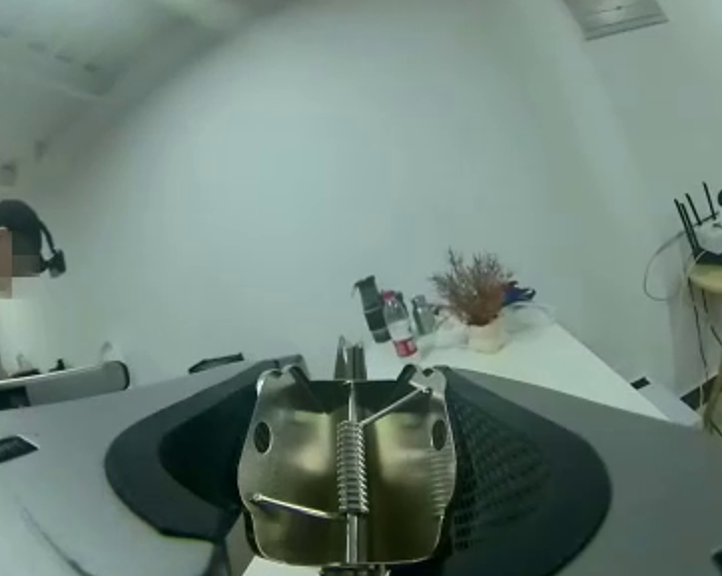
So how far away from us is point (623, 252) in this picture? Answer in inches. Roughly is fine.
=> 45 inches or so.
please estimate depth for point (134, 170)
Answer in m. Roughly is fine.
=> 1.62 meters, roughly.
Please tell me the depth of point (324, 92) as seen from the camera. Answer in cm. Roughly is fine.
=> 129 centimeters, roughly.
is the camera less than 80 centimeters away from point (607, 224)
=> No
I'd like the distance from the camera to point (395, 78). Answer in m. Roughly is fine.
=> Roughly 1.21 meters from the viewpoint.
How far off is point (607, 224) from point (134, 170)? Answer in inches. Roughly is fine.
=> It comes to 108 inches.
